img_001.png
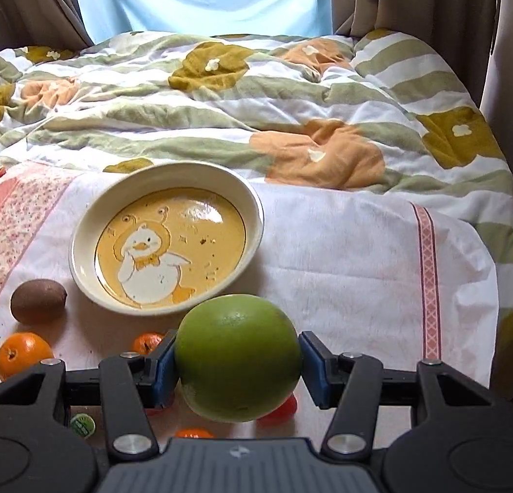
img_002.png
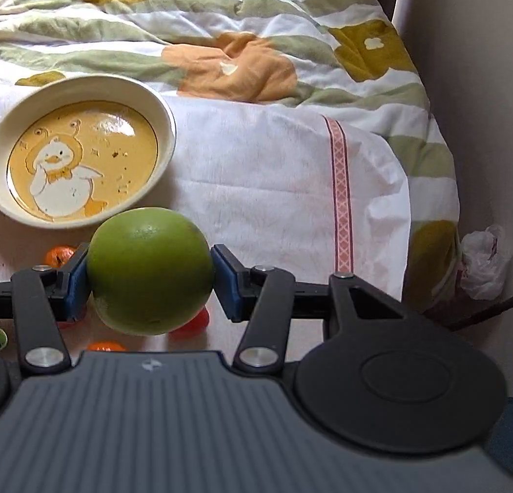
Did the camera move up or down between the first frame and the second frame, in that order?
Down
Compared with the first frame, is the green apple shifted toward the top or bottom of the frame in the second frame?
Top
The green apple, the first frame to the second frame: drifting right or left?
Left
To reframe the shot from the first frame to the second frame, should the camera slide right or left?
Right
